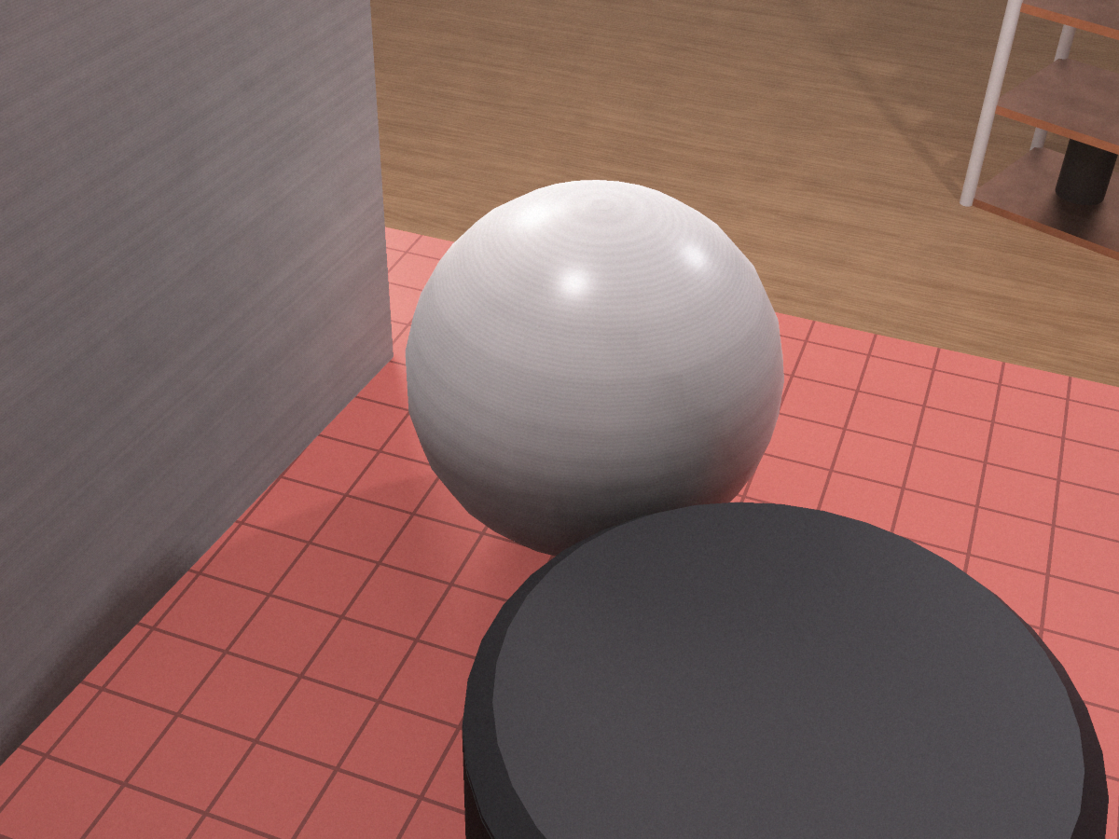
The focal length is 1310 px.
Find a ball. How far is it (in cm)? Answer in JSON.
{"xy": [592, 364], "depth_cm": 20.0}
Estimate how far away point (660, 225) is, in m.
0.211
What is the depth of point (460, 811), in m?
0.200
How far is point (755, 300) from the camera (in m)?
0.216
